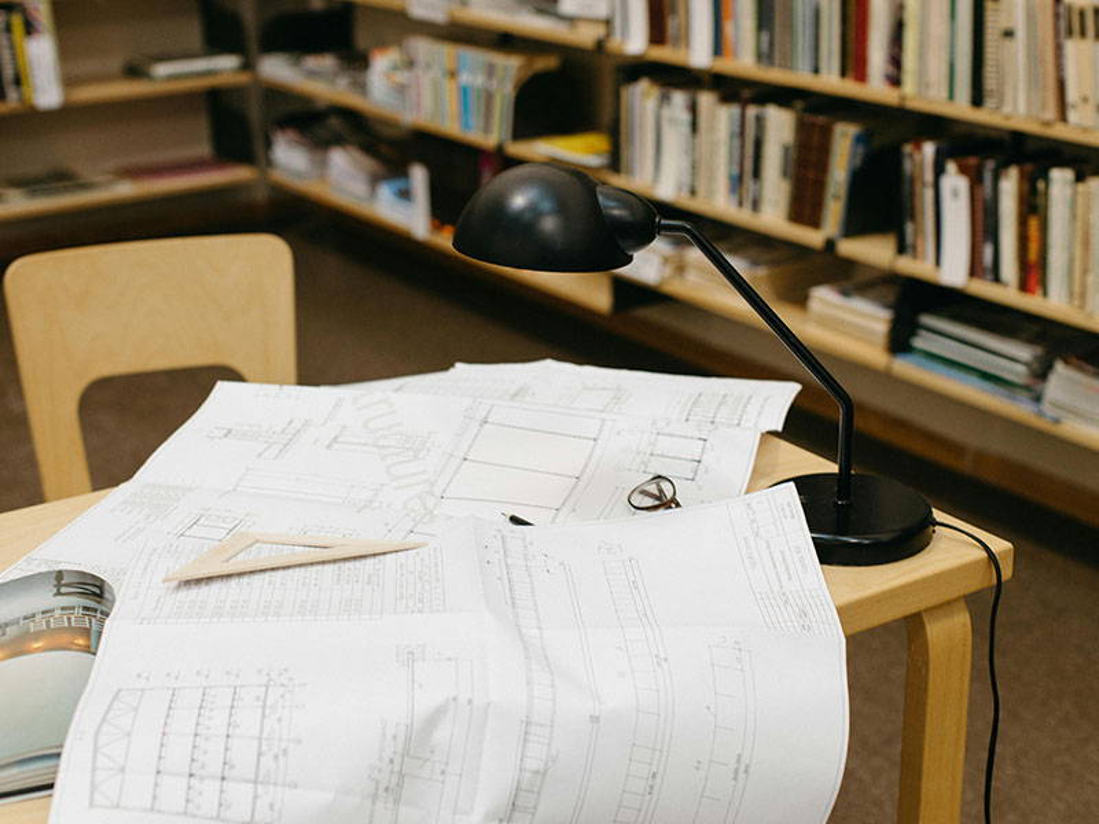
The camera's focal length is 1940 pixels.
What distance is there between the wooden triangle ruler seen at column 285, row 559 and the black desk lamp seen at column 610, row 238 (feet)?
Around 1.4 feet
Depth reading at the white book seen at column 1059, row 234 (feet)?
Around 9.9 feet
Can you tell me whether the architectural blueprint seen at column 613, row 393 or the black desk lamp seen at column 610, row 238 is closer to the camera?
The black desk lamp
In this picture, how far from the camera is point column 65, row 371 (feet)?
Around 7.8 feet
